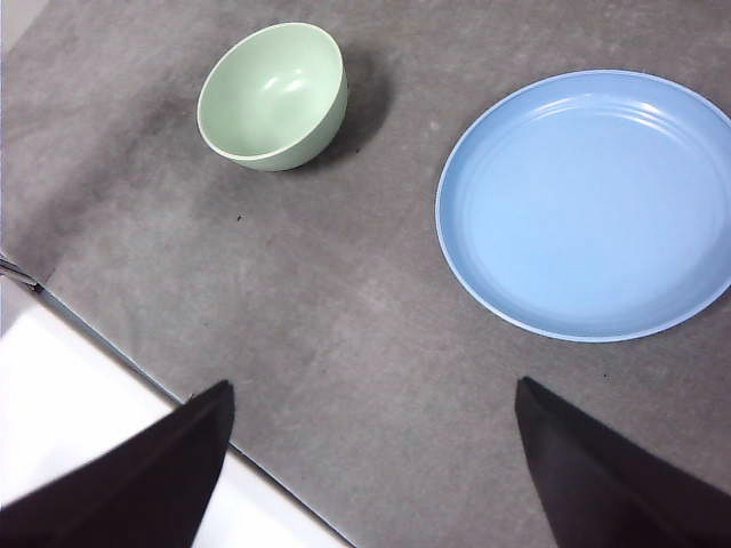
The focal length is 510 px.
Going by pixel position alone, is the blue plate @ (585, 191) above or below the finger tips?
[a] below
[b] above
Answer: [b]
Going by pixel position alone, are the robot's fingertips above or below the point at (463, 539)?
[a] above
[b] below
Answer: [a]
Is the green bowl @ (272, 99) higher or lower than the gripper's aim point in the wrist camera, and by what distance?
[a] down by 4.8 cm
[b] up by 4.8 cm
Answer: [b]
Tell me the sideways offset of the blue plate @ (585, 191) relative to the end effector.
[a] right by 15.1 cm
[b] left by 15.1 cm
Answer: [a]
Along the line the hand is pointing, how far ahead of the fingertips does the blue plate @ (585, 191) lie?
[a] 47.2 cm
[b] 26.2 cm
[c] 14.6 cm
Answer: [b]
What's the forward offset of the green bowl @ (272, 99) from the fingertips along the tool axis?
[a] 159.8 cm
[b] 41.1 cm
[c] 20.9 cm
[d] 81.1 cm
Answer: [b]
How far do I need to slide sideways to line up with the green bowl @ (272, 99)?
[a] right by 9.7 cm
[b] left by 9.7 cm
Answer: [b]
